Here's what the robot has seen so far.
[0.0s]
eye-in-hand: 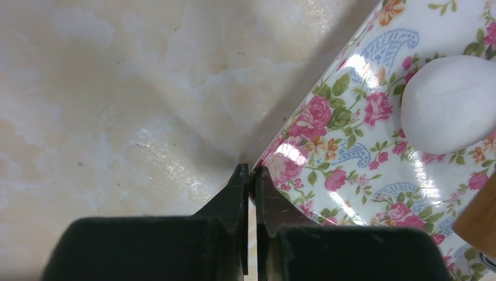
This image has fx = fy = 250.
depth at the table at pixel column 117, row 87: 13 cm
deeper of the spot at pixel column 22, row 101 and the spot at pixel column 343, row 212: The spot at pixel column 343, row 212
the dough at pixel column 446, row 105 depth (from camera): 13 cm
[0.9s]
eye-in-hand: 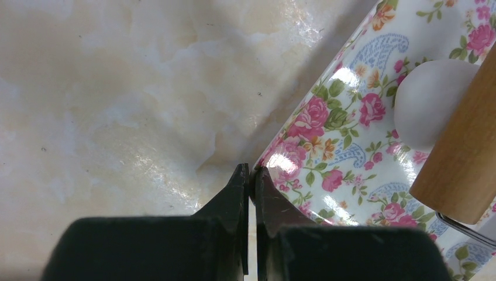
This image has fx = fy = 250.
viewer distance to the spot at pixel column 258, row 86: 14 cm
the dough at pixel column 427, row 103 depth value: 13 cm
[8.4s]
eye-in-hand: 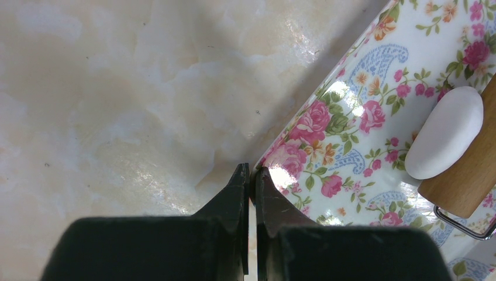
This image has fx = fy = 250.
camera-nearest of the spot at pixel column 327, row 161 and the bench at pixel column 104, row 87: The bench at pixel column 104, row 87
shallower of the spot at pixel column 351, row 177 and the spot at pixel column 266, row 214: The spot at pixel column 266, row 214
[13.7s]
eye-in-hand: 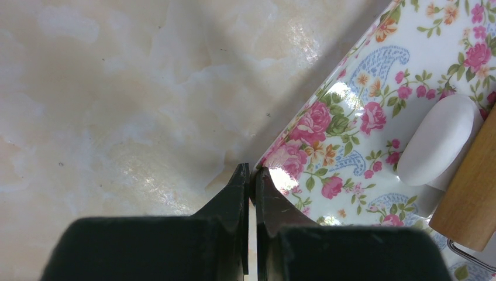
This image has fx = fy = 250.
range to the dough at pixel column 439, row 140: 15 cm
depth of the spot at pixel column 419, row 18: 14 cm
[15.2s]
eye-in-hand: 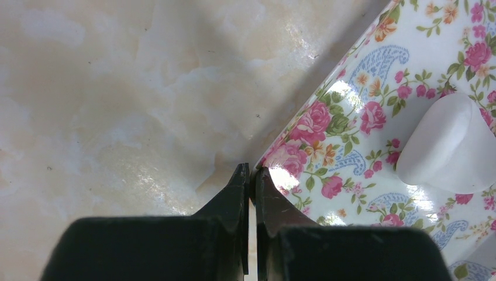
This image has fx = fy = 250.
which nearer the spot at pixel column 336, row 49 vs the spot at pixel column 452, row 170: The spot at pixel column 336, row 49
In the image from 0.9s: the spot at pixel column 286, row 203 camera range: 9 cm
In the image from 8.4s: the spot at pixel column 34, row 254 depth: 14 cm
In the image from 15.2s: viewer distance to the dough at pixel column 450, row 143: 15 cm
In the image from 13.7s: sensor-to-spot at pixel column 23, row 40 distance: 12 cm
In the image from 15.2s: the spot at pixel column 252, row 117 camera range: 15 cm
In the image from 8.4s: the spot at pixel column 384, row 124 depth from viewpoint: 16 cm
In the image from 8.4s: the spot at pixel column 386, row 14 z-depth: 14 cm
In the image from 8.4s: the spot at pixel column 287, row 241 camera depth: 3 cm
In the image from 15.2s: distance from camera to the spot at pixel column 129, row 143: 14 cm
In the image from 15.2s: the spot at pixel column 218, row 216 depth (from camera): 8 cm
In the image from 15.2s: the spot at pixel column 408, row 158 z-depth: 16 cm
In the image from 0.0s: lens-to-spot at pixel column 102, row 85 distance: 13 cm
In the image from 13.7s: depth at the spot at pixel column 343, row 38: 14 cm
